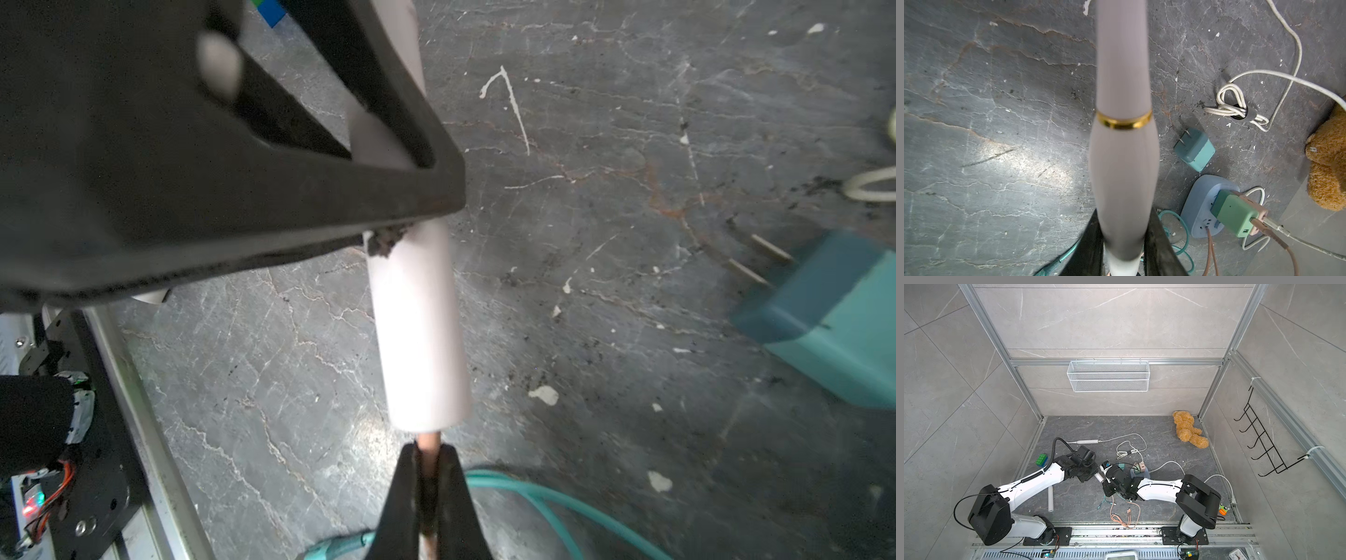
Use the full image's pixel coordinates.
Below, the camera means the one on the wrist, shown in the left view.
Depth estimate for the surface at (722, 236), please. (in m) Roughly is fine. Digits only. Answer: 0.14
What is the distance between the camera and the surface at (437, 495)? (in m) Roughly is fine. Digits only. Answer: 0.07
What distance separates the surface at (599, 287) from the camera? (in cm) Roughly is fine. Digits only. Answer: 15
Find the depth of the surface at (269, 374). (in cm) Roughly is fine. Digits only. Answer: 20
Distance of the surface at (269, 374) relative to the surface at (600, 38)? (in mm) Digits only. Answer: 284
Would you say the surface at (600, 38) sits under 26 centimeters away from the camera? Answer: Yes.
